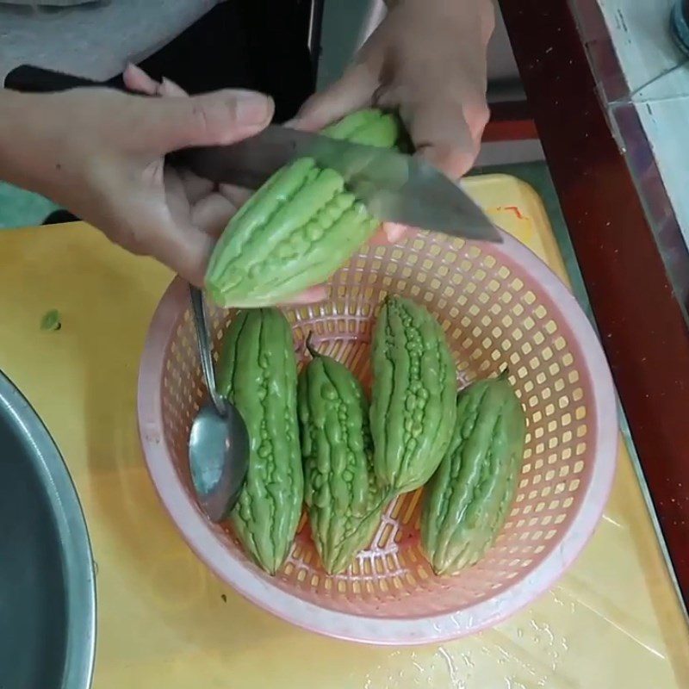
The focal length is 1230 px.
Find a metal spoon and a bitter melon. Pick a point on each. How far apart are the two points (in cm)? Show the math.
Metal spoon: at (216, 435), depth: about 68.6 cm
Bitter melon: at (269, 432), depth: about 69.4 cm
Offset in the image plane: about 2.9 cm
Depth offset = 69.4 - 68.6 = 0.8 cm
Total distance = sqrt(offset in the image plane^2 + depth offset^2) = sqrt(2.9^2 + 0.8^2) = 3.0 cm
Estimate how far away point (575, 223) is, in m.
0.932
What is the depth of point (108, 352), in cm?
74.2
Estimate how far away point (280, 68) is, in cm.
88.8
